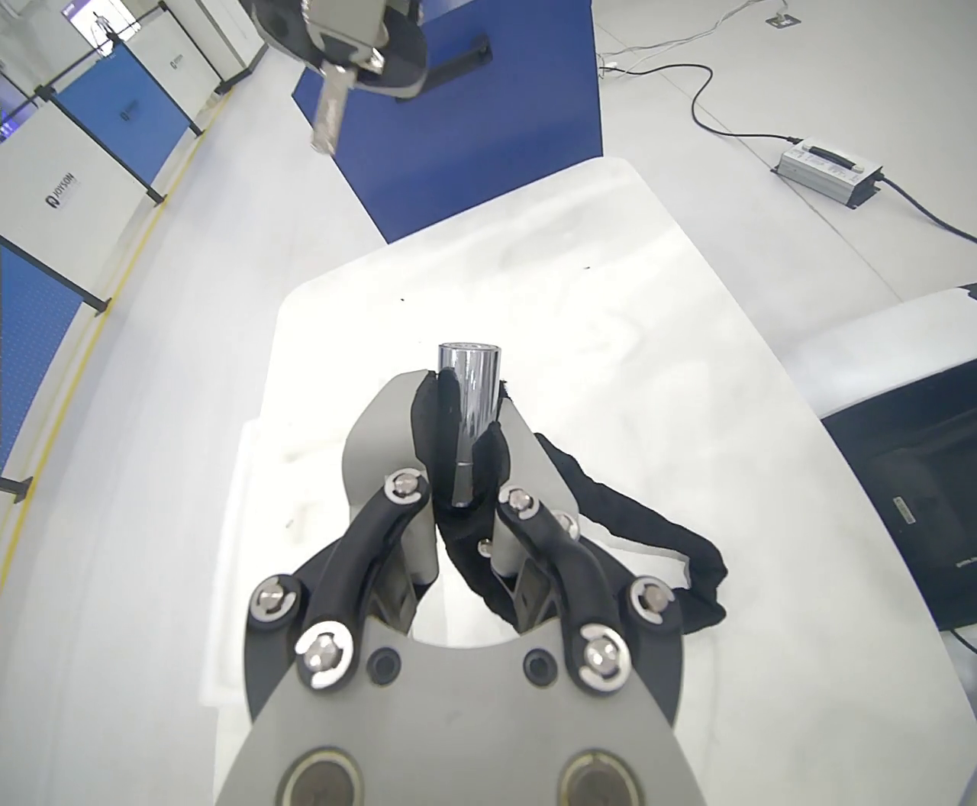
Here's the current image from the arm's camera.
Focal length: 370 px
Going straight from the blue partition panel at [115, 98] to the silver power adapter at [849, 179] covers 528.6 centimeters.
